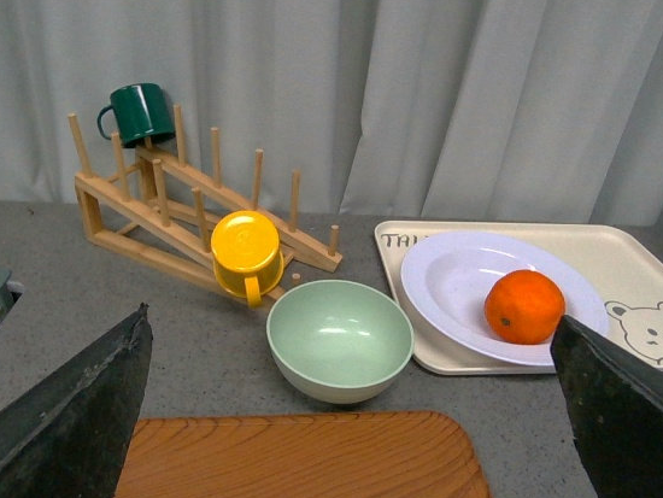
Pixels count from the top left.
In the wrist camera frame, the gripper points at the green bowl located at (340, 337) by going down.
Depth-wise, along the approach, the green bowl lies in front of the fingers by 30 centimetres.
